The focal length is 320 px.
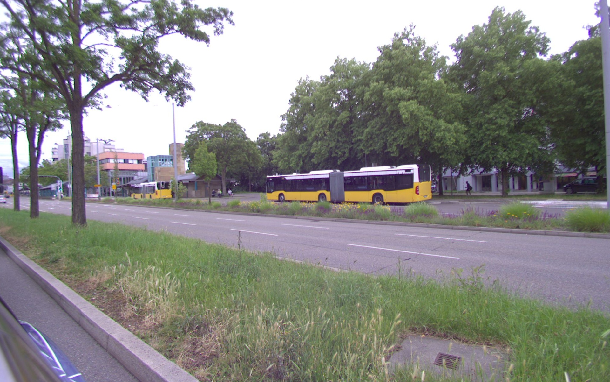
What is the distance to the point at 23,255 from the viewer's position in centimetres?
745

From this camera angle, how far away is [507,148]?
25943mm

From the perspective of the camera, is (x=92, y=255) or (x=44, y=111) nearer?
(x=92, y=255)

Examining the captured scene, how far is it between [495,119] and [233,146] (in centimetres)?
3974

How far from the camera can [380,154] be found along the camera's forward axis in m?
30.7

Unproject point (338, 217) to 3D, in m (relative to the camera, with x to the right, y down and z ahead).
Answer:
(2.07, 1.46, 17.23)

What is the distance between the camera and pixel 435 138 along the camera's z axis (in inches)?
944

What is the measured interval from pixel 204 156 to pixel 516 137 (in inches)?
1035

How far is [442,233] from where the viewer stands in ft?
37.1

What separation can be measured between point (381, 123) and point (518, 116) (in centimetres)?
1069

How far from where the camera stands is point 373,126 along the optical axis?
27832 millimetres

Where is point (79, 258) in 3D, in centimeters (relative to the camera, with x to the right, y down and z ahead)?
(-423, 127, 608)

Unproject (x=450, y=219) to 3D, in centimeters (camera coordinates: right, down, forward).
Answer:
(632, 121, 1336)

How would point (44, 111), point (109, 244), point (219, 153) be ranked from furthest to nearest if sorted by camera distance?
1. point (219, 153)
2. point (44, 111)
3. point (109, 244)

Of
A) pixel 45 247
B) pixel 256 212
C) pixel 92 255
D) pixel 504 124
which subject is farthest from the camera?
pixel 504 124

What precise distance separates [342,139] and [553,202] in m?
17.7

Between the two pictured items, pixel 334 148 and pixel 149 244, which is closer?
pixel 149 244

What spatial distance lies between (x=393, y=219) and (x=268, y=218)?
819cm

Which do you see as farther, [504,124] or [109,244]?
[504,124]

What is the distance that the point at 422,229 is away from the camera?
1328 centimetres

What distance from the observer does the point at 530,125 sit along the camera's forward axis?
25.4 m

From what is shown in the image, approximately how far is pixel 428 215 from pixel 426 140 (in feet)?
45.2

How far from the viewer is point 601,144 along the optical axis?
24.9 metres
